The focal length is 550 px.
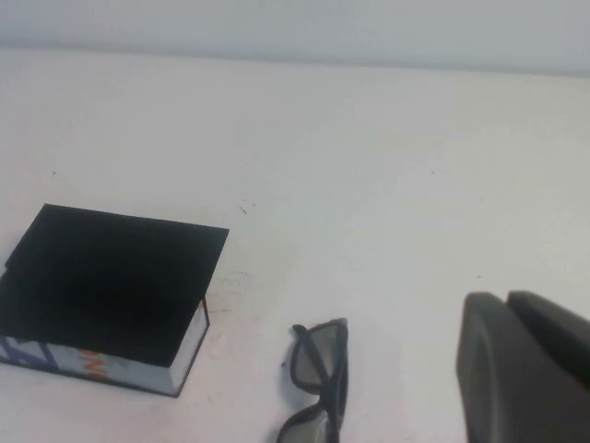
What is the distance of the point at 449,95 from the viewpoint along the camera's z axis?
0.71m

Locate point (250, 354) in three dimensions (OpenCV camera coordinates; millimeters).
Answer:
(-28, 97, 425)

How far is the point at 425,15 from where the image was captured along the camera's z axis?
706 mm

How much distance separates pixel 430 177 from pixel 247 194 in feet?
0.64

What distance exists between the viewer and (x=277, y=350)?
0.43 metres

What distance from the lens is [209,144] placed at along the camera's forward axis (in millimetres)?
639

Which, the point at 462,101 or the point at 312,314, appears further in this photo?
the point at 462,101

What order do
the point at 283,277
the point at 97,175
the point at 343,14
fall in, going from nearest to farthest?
the point at 283,277, the point at 97,175, the point at 343,14

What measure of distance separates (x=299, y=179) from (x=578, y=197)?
28.2 centimetres

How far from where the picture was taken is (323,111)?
69.1 cm

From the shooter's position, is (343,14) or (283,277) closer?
(283,277)

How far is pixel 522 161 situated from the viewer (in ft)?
1.99

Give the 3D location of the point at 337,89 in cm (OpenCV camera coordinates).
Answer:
(6.7, -18.3, 73.3)

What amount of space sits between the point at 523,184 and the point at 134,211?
0.40m

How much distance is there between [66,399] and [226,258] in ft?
0.57

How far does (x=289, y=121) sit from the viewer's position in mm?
675

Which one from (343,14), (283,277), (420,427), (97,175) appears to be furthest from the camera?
(343,14)

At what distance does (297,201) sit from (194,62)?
0.34m

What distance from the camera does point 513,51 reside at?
0.72 m

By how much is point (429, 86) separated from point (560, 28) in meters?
0.17

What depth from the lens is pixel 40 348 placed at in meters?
0.39

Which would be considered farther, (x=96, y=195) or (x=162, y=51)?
(x=162, y=51)

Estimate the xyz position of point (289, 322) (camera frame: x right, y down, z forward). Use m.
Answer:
(0.002, 0.077, 0.448)
